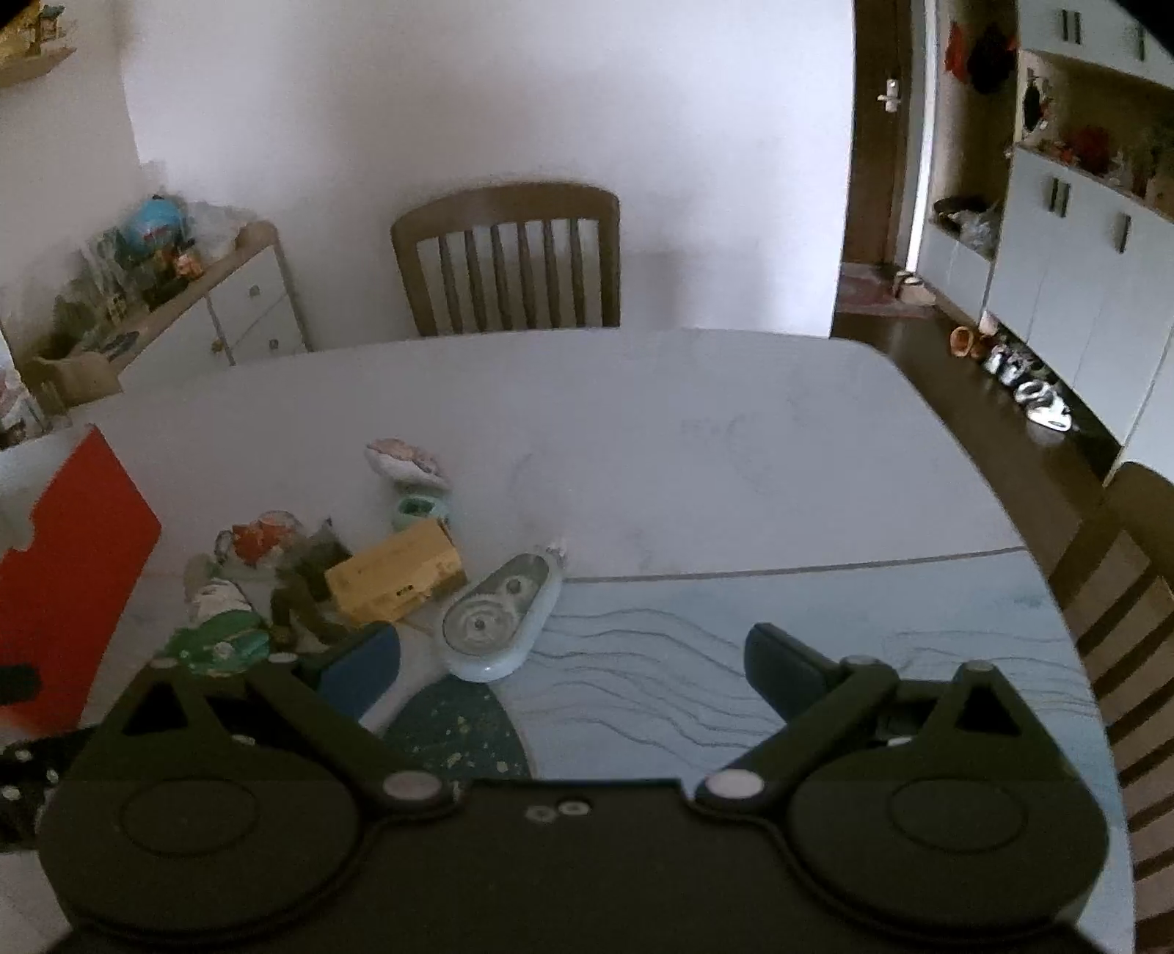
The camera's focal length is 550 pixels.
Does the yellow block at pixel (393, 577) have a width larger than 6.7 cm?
No
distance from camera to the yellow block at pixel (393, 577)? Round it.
0.26 m
